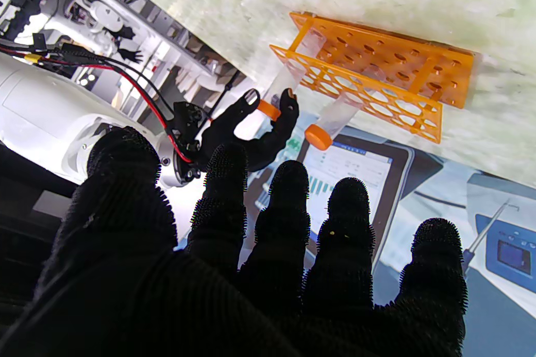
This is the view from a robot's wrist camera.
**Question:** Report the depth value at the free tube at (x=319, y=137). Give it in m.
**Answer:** 0.319m

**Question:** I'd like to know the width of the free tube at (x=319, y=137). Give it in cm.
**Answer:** 3.3cm

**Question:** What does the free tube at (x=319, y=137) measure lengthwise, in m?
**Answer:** 0.072m

